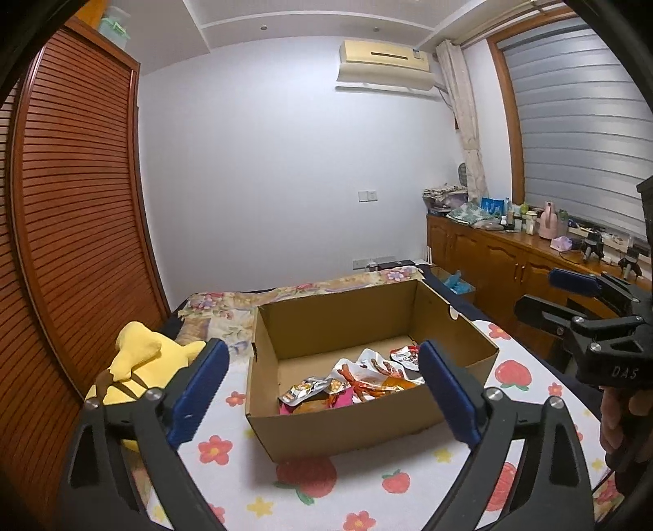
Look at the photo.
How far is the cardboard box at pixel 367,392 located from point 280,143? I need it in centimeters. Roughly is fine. Approx. 192 cm.
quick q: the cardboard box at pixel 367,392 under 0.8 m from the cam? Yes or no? Yes.
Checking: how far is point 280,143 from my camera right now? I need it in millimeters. Approx. 1787 mm.
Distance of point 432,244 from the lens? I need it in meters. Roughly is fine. Approx. 2.18 m.
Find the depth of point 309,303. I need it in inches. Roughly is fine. Approx. 17 in.
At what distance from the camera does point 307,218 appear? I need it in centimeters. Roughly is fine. Approx. 203 cm.
